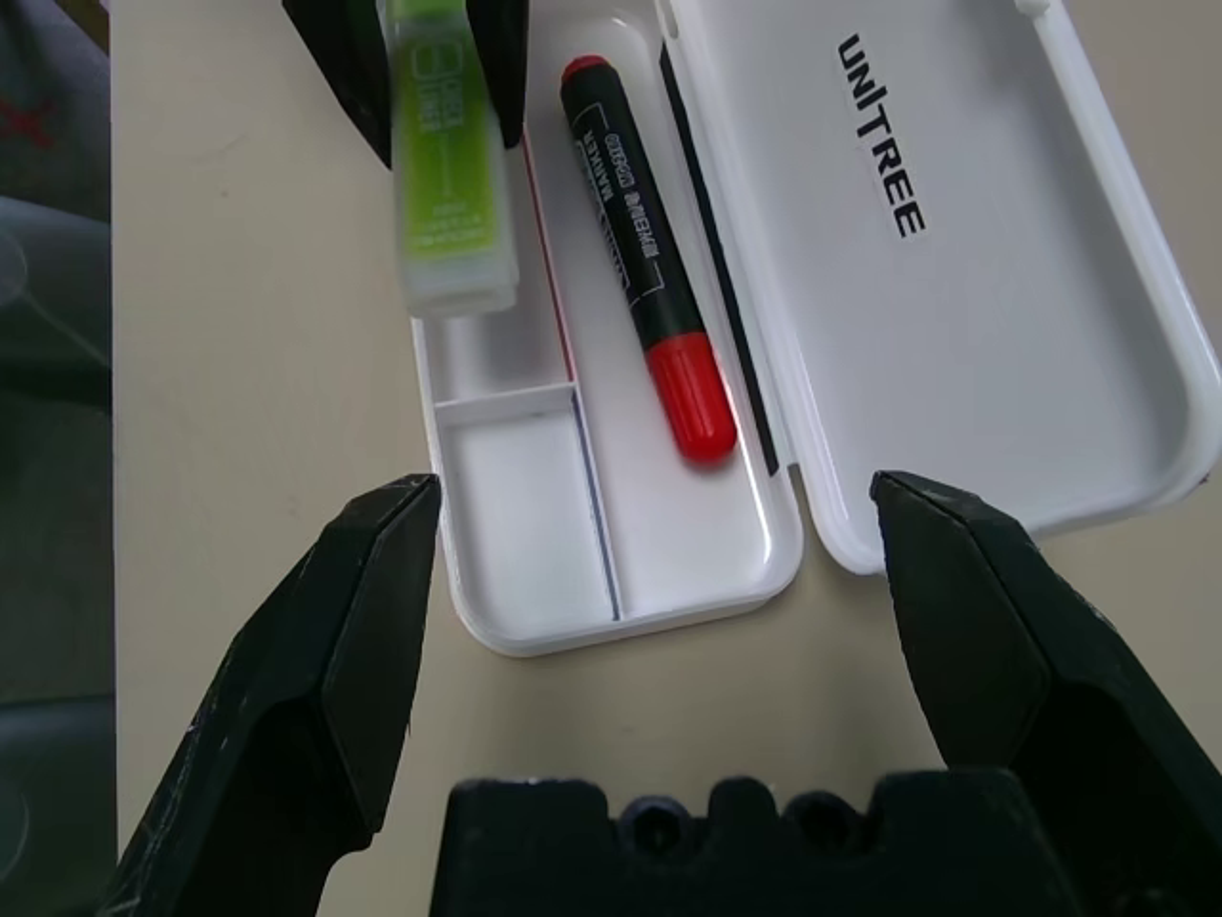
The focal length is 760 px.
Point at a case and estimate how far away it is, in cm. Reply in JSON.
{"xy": [936, 277], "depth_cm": 15.9}
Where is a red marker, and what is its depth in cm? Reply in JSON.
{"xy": [634, 220], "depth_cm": 20.3}
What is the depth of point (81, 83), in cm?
115.2
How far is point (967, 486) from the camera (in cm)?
15.2
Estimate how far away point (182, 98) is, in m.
0.22
